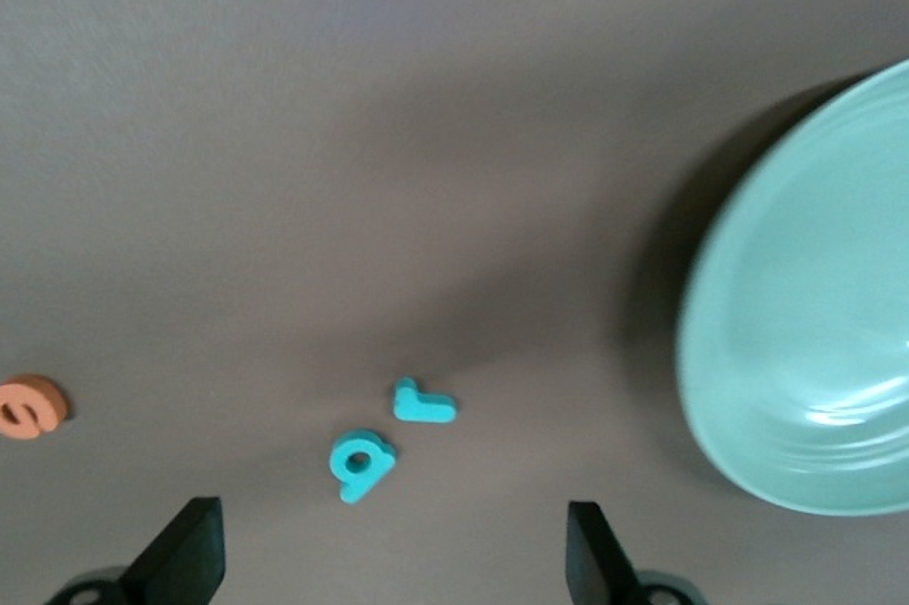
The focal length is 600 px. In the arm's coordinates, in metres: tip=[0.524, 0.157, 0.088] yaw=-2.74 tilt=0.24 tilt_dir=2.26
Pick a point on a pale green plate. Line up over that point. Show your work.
Pale green plate: pixel (802, 330)
Where the gripper would land: (396, 369)
Gap right in the image ~ 0.174 m
Gap up in the image ~ 0.012 m
Image right, in the arm's axes = (cos(yaw), sin(yaw)) = (cos(-2.74), sin(-2.74)) = (-0.920, -0.391)
Image up, in the arm's axes = (-sin(yaw), cos(yaw)) = (0.391, -0.920)
Move = gap right * image right + gap up * image up = 0.174 * (-0.920, -0.391) + 0.012 * (0.391, -0.920) = (-0.155, -0.079) m
Goal = tip + move = (0.524, 0.157) + (-0.155, -0.079) = (0.369, 0.078) m
Length of the move = sqrt((-0.155)**2 + (-0.079)**2) = 0.174 m
Lined up to begin with (within 0.02 m)? 0.174 >= 0.02, so no
